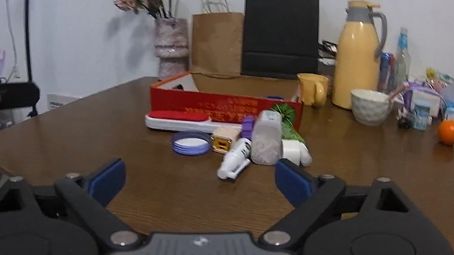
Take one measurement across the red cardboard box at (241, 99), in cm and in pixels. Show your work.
Real size ≈ 31.6 cm
Edges: (150, 89), (302, 106)
Apparent size = sqrt((302 - 150)^2 + (106 - 89)^2) = 153 px
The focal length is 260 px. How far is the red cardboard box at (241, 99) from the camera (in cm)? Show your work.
Depth = focal length * real size / apparent size = 260 * 31.6 / 153 = 53.7 cm
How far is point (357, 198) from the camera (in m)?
0.077
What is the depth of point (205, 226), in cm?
25.4
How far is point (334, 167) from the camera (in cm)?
36.3
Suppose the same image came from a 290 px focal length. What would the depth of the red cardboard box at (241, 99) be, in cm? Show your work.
Depth = focal length * real size / apparent size = 290 * 31.6 / 153 = 59.9 cm
